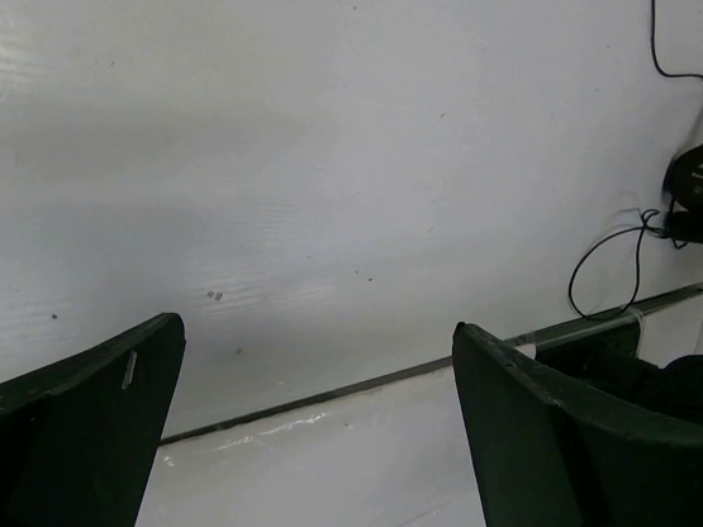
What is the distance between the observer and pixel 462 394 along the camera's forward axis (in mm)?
136

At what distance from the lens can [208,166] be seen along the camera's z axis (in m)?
0.26

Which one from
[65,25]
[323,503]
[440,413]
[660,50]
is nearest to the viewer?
[65,25]

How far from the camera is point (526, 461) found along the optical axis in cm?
9.2

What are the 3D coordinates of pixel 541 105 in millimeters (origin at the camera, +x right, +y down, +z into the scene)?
(150, -125, 398)

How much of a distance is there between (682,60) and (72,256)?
1.877ft

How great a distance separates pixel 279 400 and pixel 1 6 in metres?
0.25

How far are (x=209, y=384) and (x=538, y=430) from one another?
238 millimetres

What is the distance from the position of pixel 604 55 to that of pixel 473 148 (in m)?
0.17

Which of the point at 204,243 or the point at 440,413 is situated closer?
the point at 204,243

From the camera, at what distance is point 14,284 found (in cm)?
21.9

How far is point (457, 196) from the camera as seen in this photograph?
1.214 feet

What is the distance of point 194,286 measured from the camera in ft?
0.88

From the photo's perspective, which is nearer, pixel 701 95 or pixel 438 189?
pixel 438 189

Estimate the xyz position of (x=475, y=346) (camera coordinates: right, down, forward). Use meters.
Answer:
(0.031, 0.021, 0.125)

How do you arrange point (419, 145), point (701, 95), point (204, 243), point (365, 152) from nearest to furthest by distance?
1. point (204, 243)
2. point (365, 152)
3. point (419, 145)
4. point (701, 95)

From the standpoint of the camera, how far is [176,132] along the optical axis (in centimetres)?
24.3

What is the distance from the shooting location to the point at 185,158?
0.25 m

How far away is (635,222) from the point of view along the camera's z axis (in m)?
0.54

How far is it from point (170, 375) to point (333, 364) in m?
0.20

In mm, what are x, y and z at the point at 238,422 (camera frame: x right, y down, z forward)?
(-71, 100, 309)

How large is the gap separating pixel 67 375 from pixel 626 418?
99 millimetres
